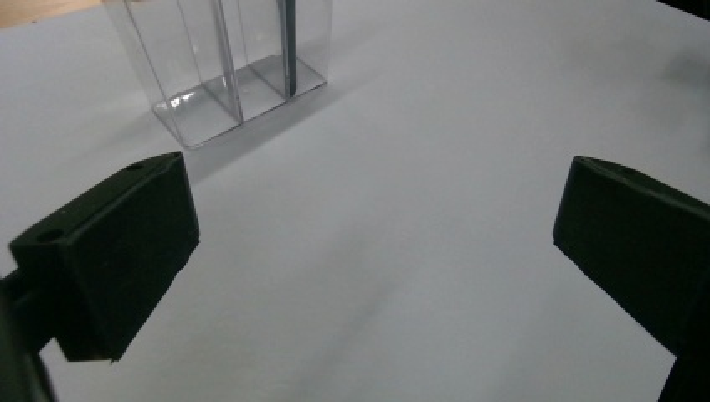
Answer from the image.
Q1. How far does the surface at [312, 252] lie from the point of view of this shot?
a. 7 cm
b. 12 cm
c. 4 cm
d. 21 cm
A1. d. 21 cm

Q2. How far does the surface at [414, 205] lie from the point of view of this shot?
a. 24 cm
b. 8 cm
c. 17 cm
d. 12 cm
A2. a. 24 cm

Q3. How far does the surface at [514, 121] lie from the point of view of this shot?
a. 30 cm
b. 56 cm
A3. a. 30 cm

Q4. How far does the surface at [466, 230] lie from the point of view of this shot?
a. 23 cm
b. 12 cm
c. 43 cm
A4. a. 23 cm

